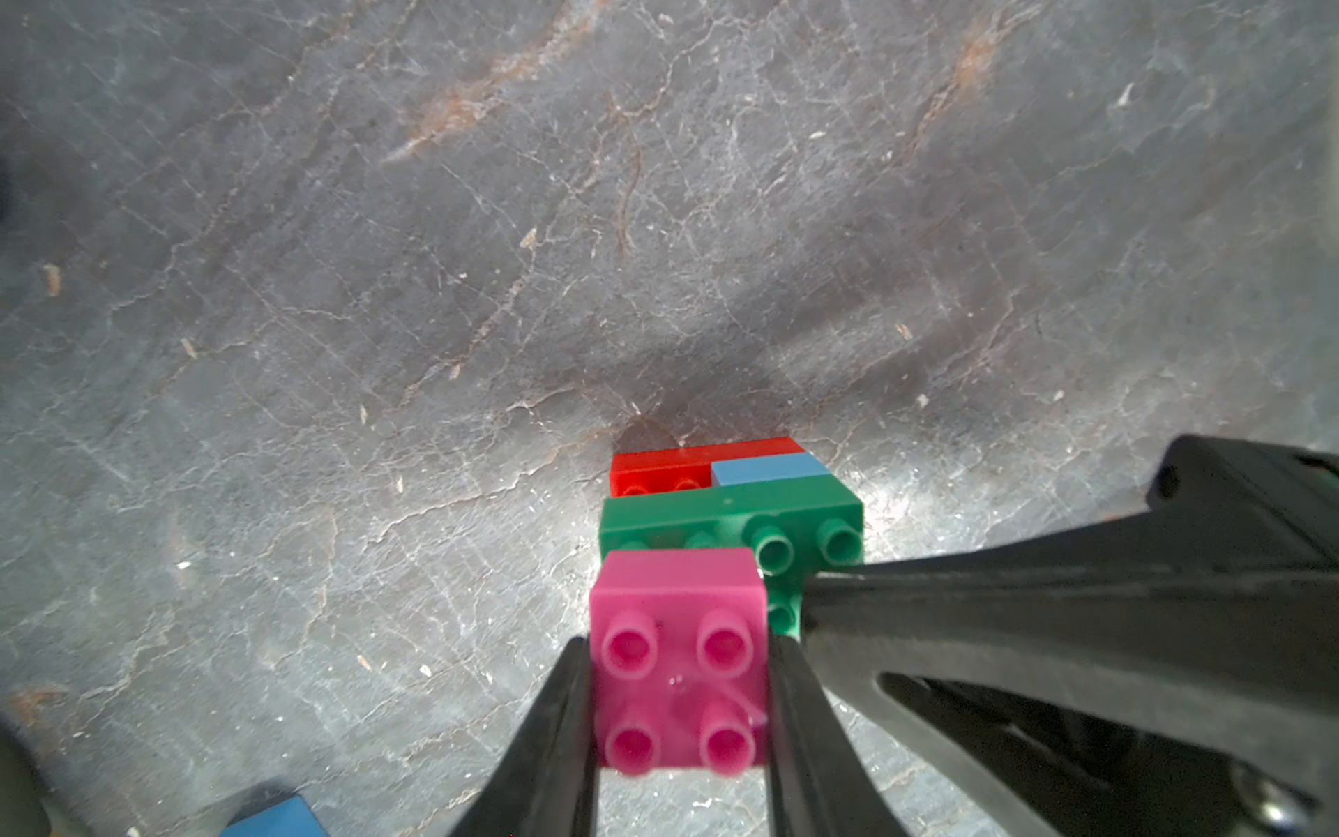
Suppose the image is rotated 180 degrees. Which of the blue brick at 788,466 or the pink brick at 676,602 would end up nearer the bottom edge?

the blue brick

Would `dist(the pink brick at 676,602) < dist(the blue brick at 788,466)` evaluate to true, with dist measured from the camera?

yes

